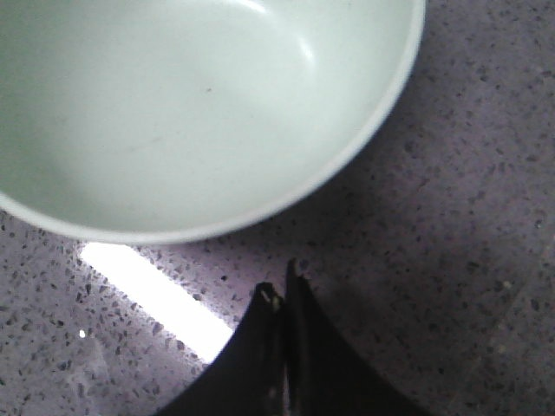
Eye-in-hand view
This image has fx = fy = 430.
[request] Determine the additional camera distance of the spot at pixel (446,89) over the spot at pixel (91,239).
[reply] roughly 6.7 cm
[request] Could you estimate how far the spot at pixel (40,332) is from the camera?
[reply] roughly 14.6 cm
[request] The spot at pixel (345,174) — depth?
[reply] roughly 15.3 cm
[request] what is distance of the spot at pixel (430,370) to the camera
[reply] roughly 13.6 cm
